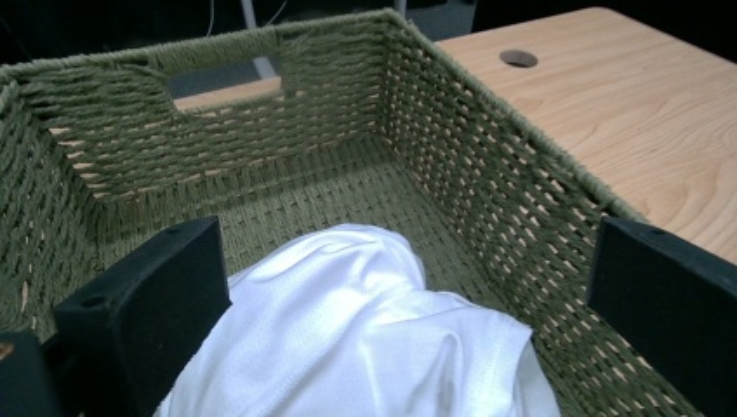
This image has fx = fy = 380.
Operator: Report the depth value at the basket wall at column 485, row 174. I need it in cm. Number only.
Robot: 23.5
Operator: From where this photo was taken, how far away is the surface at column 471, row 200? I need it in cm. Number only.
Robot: 25.8
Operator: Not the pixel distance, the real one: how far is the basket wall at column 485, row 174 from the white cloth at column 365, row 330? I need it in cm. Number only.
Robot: 12.2
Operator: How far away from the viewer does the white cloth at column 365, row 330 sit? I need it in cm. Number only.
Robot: 18.0
